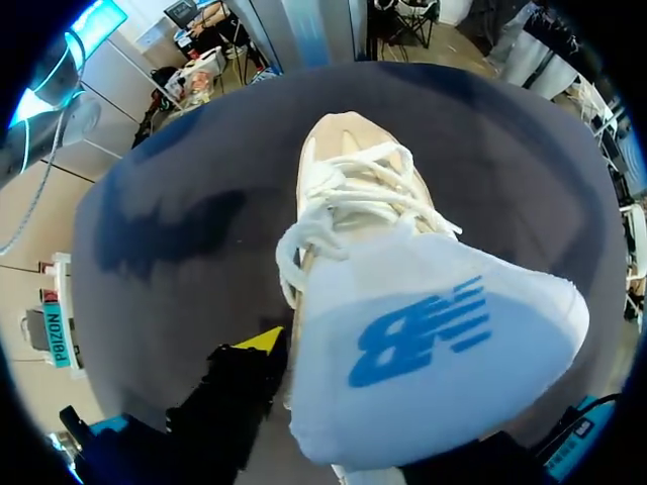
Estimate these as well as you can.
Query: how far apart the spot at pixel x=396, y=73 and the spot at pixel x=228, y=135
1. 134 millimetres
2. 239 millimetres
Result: 2.
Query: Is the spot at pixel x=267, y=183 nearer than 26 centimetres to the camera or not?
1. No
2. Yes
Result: 2.
